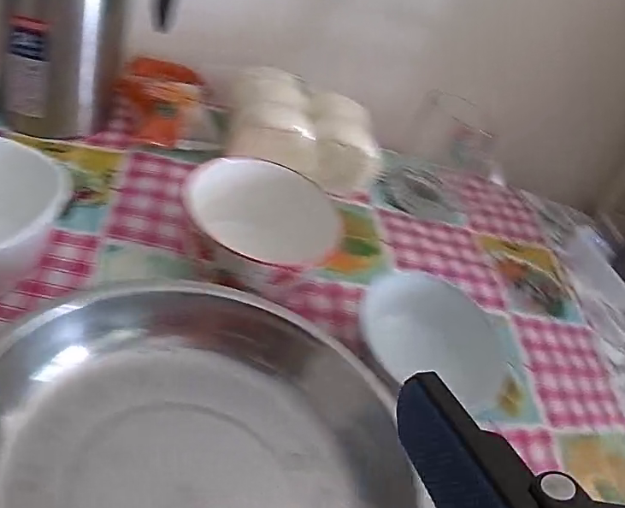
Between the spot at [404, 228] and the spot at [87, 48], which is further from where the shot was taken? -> The spot at [404, 228]
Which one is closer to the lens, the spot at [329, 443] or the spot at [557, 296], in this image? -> The spot at [329, 443]
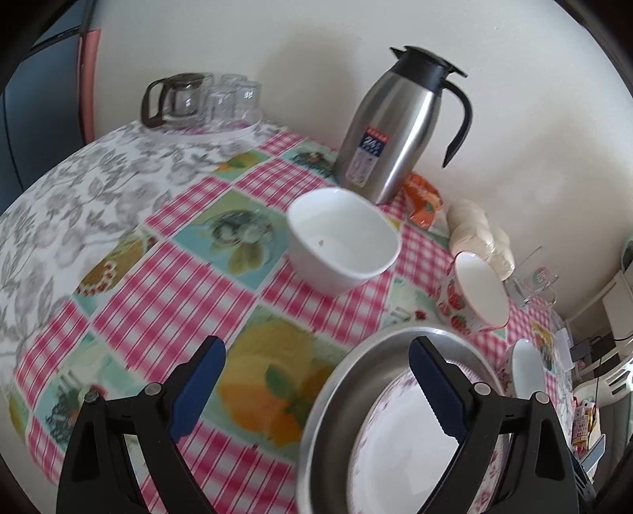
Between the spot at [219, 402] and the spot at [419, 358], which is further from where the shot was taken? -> The spot at [219, 402]
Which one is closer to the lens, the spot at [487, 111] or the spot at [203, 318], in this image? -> The spot at [203, 318]
